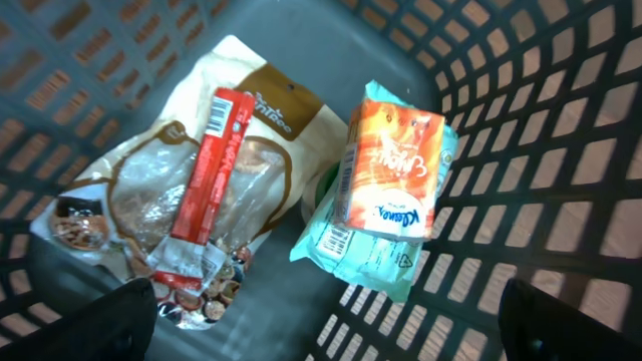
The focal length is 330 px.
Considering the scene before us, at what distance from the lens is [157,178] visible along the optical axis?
0.254 m

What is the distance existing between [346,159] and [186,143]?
14.8 cm

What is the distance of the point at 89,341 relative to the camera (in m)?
0.069

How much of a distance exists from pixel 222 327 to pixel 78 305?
109 millimetres

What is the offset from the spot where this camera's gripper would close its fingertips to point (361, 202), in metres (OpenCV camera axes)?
(0.022, -0.022, 0.084)

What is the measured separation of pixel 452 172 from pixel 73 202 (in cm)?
28.4

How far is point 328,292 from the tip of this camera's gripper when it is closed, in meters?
0.210

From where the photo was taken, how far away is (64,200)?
23.0 centimetres

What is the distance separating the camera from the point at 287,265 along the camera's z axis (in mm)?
291

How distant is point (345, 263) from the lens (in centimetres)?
20.2

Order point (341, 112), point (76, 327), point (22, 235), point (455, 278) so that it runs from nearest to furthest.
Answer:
1. point (76, 327)
2. point (455, 278)
3. point (22, 235)
4. point (341, 112)

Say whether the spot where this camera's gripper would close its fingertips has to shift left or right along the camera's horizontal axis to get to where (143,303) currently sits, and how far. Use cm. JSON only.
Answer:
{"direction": "left", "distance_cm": 4.8}

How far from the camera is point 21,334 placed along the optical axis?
7.93 inches

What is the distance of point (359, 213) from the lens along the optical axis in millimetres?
178

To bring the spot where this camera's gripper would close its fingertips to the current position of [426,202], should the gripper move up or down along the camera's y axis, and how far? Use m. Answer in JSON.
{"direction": "up", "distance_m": 0.022}

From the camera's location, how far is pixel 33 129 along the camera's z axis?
0.186 metres

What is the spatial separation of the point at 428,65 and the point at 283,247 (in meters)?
0.232

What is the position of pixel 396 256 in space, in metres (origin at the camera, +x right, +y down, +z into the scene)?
(0.047, 0.047, 0.204)

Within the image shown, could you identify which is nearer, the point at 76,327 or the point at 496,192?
the point at 76,327

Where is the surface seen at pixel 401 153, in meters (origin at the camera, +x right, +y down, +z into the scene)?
(0.045, -0.016, 0.187)

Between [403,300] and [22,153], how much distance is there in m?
0.244

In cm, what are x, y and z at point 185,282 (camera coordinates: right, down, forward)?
(-10.1, 7.5, 24.0)

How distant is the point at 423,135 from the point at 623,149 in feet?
0.291

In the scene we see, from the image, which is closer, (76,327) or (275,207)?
(76,327)

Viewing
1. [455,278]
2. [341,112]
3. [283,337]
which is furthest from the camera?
[341,112]

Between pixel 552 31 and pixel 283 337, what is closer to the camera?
pixel 552 31

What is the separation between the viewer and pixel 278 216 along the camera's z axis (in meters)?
0.285
